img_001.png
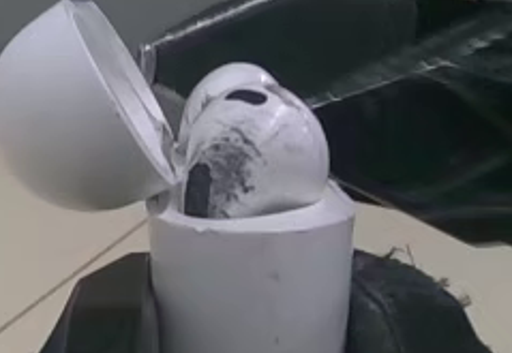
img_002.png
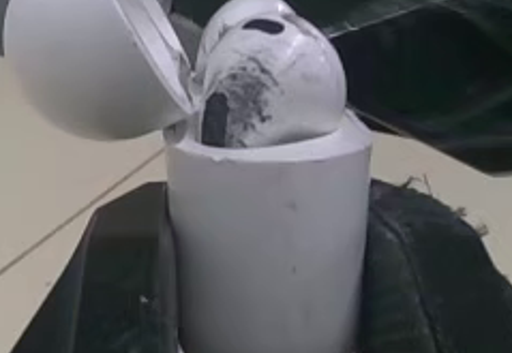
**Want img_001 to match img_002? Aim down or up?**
down

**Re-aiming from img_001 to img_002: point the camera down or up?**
down

